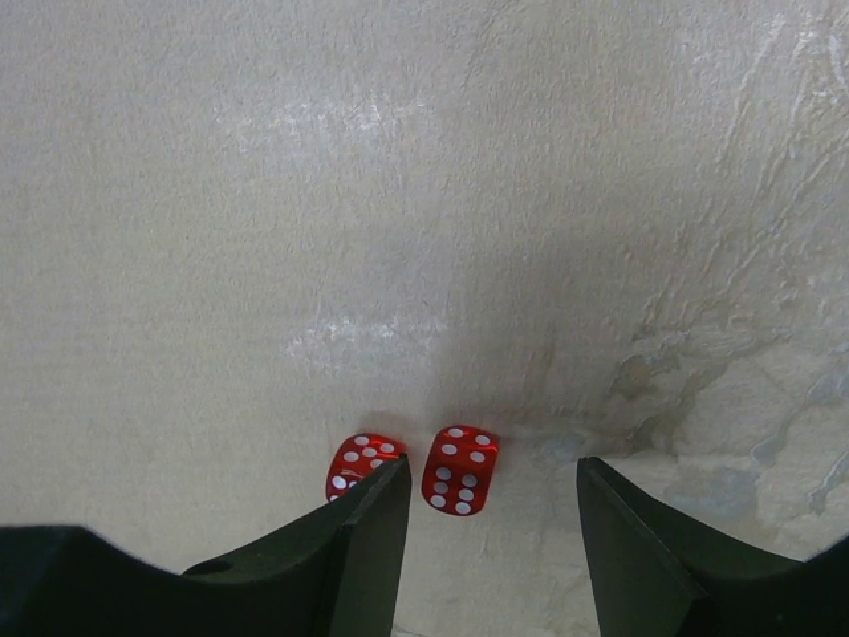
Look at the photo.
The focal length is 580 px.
<question>How broad is the dice at column 466, row 447?</question>
<answer>0.7 inches</answer>
